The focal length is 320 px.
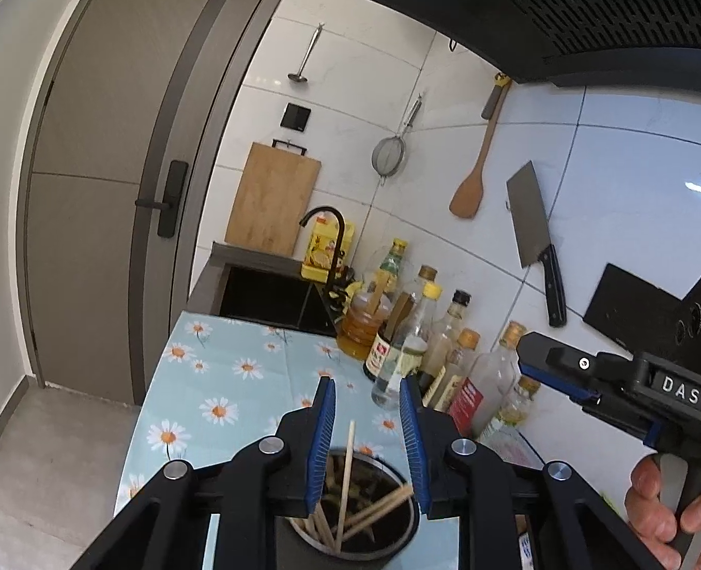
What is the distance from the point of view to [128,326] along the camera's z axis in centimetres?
111.8

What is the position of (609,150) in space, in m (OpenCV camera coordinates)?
(0.388, -0.216, 0.336)

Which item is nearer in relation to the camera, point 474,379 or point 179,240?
point 474,379

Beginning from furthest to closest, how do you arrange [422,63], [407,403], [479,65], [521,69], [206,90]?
[422,63]
[206,90]
[479,65]
[521,69]
[407,403]

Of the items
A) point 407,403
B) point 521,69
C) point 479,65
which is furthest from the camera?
point 479,65

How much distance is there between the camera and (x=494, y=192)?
58.3 cm

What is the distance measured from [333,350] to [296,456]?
661mm

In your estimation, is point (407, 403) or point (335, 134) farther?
point (335, 134)

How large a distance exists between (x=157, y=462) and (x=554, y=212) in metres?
0.68

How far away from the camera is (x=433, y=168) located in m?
0.82

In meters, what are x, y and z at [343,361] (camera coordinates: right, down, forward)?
(-0.017, 0.169, 0.698)

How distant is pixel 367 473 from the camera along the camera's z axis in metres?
0.23

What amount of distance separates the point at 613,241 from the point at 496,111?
41.9cm

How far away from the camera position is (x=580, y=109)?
386mm

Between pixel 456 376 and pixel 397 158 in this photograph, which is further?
pixel 397 158

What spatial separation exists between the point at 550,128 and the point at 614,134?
0.14 meters

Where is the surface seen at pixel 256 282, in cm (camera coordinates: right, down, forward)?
(-33.1, -1.1, 109.5)

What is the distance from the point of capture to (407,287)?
2.062 ft

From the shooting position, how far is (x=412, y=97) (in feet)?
3.44

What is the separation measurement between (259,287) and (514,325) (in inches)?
34.77

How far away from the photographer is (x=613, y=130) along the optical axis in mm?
325

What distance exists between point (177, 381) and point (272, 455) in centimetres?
47.6

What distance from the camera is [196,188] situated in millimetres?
1017
